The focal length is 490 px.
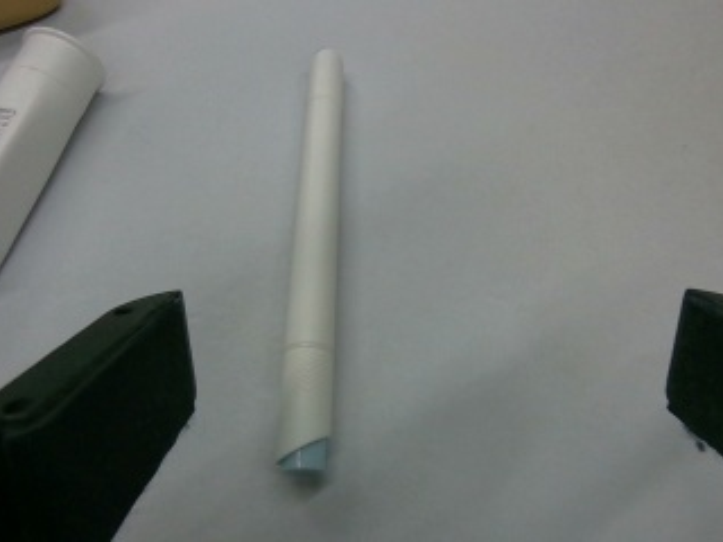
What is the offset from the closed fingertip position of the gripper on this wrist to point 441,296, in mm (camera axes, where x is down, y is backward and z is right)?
(0, -29, 7)

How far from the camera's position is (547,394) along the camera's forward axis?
0.126 meters

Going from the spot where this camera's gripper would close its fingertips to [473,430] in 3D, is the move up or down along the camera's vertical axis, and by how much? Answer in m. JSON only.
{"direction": "down", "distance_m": 0.032}

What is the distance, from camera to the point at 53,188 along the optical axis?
17.0cm

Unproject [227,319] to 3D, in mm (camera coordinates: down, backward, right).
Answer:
(14, -141, -38)

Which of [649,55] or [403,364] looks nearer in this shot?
[403,364]

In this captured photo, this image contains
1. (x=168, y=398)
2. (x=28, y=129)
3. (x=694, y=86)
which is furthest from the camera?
(x=694, y=86)

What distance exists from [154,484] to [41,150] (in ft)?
0.371

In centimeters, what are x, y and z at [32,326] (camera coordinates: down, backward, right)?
(1.6, -14.3, -9.2)

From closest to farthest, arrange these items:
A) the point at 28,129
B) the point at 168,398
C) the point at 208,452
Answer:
the point at 168,398 < the point at 208,452 < the point at 28,129

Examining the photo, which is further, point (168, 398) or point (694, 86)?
point (694, 86)

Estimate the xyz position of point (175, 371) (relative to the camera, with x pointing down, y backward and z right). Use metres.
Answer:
(0.017, -0.085, -0.031)

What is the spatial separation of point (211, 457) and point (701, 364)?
108mm

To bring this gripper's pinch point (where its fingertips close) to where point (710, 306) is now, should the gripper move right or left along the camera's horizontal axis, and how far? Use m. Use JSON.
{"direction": "right", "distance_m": 0.041}

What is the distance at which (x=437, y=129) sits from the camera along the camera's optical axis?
0.177 metres

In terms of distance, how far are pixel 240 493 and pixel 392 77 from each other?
0.155 m

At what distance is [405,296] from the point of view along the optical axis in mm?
142

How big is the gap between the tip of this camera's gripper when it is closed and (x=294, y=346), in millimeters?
37

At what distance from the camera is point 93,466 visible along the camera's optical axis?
0.065 m

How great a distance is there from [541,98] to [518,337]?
10.1 centimetres

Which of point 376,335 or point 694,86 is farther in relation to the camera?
point 694,86

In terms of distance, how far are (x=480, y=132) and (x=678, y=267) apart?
80 millimetres

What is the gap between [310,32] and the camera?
209 mm

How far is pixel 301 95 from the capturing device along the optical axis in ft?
0.620

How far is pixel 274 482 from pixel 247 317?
4.5 centimetres

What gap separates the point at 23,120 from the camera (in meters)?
0.158

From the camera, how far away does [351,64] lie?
19.8cm
